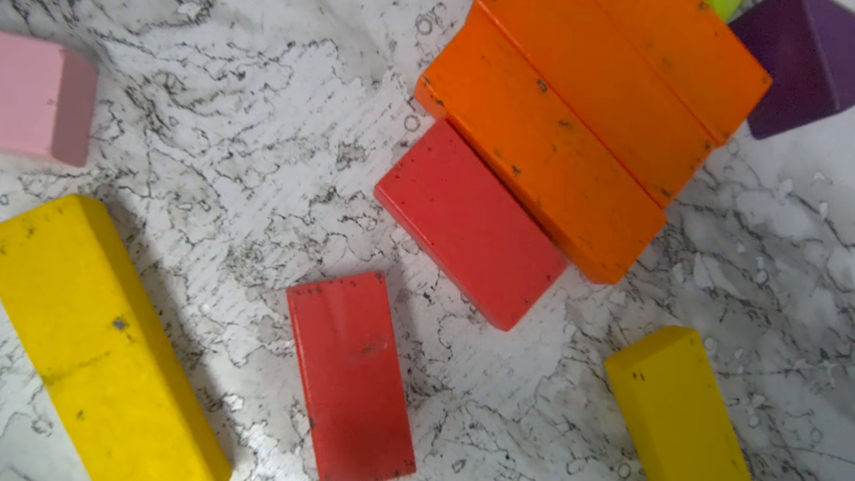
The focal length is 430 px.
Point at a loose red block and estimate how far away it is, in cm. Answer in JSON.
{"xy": [351, 383], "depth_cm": 13.1}
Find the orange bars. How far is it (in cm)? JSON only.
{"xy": [591, 103], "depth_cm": 13.9}
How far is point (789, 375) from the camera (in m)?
0.167
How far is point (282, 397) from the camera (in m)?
0.143
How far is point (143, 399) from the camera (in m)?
0.122
